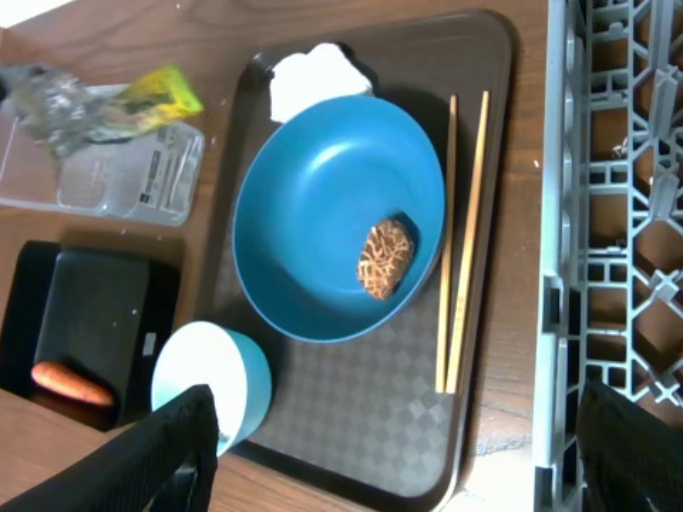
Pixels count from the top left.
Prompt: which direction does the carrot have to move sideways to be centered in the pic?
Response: Right

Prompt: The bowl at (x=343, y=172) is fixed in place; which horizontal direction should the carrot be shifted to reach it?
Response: Right

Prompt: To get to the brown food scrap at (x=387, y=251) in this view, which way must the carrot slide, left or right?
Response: Right

